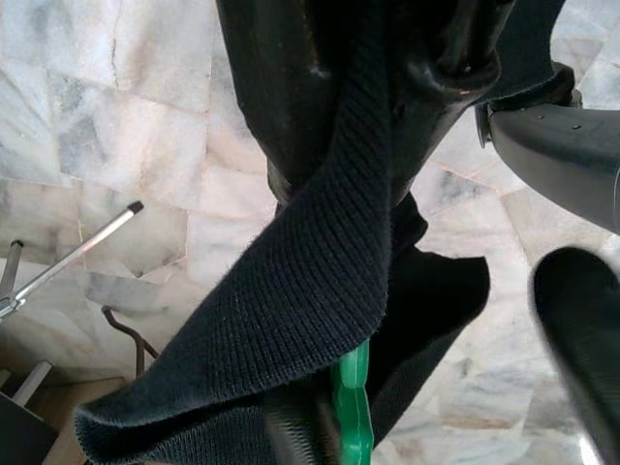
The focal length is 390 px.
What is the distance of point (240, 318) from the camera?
0.062 metres

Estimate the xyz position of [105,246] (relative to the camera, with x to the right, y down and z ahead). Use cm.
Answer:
(-56.0, 1.4, 104.9)

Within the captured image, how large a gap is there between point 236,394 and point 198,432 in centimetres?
2.9

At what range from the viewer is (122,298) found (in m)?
1.183

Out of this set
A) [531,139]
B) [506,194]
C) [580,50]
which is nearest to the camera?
[531,139]

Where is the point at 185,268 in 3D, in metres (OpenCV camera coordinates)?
(-0.349, 0.078, 1.083)

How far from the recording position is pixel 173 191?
0.925 m

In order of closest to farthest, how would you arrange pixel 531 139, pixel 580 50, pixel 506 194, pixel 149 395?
pixel 149 395 < pixel 531 139 < pixel 580 50 < pixel 506 194

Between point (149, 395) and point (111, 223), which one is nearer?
point (149, 395)

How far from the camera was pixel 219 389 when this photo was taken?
2.46 inches

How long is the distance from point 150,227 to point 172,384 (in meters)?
1.008

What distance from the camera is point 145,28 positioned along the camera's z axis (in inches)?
28.13

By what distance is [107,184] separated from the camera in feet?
3.037

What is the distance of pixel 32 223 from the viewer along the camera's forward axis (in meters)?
1.016

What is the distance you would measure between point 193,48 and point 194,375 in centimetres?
79.9

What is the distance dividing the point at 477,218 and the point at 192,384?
3.094 ft

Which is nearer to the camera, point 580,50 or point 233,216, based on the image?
point 580,50

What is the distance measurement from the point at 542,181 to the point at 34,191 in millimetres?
1093

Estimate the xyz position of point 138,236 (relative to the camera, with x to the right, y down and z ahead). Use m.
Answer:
(-0.456, -0.012, 1.021)

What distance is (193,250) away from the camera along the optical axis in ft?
3.408

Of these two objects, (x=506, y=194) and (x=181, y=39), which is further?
(x=506, y=194)

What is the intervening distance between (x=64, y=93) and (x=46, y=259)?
1.732ft

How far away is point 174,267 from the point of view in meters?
1.083
